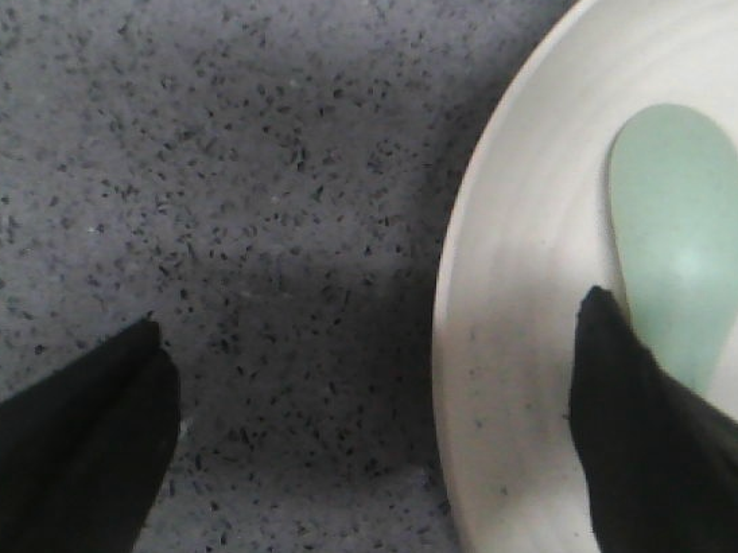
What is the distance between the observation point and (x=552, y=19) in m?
0.176

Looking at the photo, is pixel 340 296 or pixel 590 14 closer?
pixel 590 14

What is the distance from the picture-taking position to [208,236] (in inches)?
6.65

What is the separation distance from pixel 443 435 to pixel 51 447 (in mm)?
91

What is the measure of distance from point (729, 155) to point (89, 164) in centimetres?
16.2

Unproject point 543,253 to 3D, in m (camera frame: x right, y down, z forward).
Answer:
(0.045, -0.006, 0.169)

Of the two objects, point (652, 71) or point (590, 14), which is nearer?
point (590, 14)

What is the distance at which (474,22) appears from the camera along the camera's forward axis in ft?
0.573

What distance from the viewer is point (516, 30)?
0.576 ft

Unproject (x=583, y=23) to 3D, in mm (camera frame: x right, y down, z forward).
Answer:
(49, -58, 146)

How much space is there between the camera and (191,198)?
169 mm

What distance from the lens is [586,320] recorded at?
0.114m

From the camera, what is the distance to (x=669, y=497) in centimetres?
8.3

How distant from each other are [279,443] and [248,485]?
0.012 meters

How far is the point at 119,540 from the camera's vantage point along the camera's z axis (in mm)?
94

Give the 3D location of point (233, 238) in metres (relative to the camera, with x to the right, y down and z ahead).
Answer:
(-0.034, -0.010, 0.169)

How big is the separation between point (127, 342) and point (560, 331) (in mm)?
114

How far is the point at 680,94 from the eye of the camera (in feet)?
0.563

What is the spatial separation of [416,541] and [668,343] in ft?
0.259

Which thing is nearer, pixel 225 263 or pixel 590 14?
pixel 590 14

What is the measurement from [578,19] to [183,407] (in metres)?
0.131
